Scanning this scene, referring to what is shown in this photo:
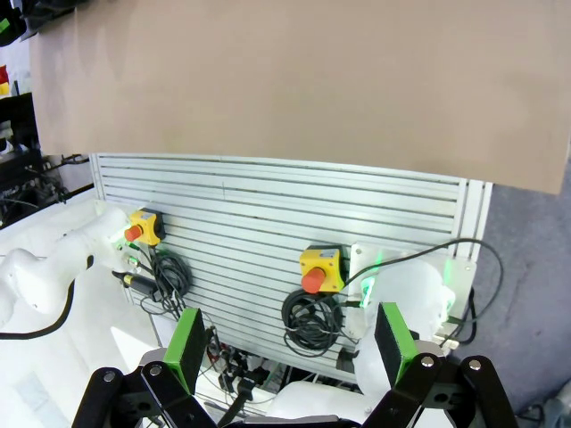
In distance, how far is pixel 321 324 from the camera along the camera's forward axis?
2.303ft

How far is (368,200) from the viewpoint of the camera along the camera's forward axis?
0.570 meters

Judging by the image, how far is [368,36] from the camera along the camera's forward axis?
339mm

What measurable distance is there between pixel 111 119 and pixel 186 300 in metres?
0.576

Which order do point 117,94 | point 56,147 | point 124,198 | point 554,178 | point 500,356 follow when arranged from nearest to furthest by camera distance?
point 554,178 < point 117,94 < point 56,147 < point 124,198 < point 500,356

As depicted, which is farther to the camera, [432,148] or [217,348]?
[217,348]

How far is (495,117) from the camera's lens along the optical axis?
12.35 inches

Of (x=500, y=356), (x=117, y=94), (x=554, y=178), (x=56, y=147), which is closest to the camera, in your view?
(x=554, y=178)

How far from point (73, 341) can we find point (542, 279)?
1975 millimetres

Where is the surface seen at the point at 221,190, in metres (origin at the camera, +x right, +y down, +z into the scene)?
(-0.141, -0.067, 0.704)

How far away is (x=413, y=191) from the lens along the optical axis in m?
0.528

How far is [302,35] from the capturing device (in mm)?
371

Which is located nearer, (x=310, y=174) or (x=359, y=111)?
(x=359, y=111)

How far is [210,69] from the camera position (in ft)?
1.462

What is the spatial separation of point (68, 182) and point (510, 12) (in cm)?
306.8

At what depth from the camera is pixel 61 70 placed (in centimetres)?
59.5

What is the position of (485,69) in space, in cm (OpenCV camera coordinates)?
(23.4, -17.7, 29.6)

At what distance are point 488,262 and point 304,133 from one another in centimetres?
120.4

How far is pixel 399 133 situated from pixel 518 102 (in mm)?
161

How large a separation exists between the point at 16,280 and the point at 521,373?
221.6 cm

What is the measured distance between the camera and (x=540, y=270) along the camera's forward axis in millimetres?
1107

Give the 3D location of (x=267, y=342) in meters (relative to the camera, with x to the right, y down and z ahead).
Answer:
(-0.049, 0.336, 0.845)

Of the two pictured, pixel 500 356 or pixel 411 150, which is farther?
pixel 500 356
